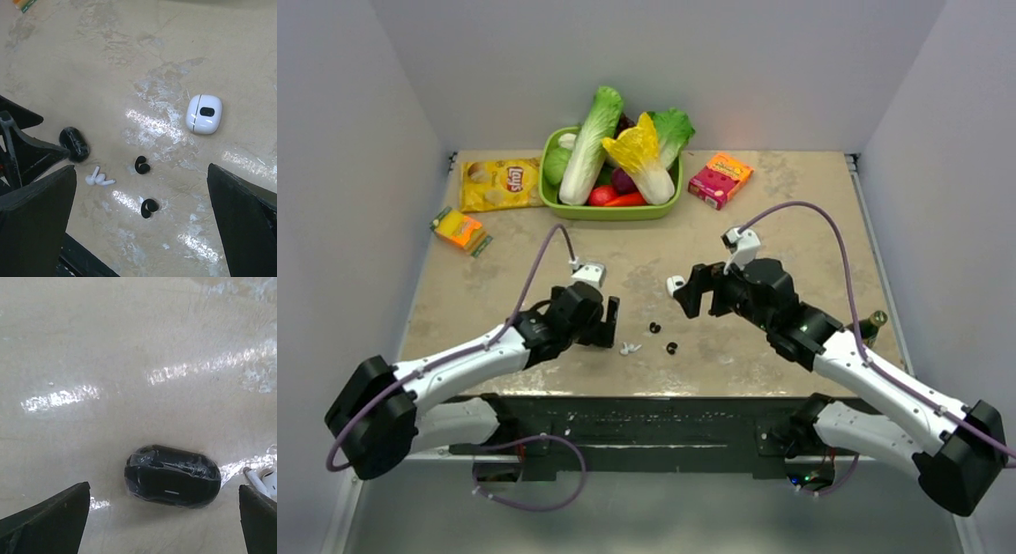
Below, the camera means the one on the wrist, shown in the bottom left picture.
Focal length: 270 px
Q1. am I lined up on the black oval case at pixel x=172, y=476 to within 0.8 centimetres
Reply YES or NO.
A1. NO.

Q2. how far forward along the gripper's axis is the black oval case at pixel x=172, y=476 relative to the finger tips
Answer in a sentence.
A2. For the fingertips to be even with the black oval case at pixel x=172, y=476, the arm must advance 2.1 centimetres.

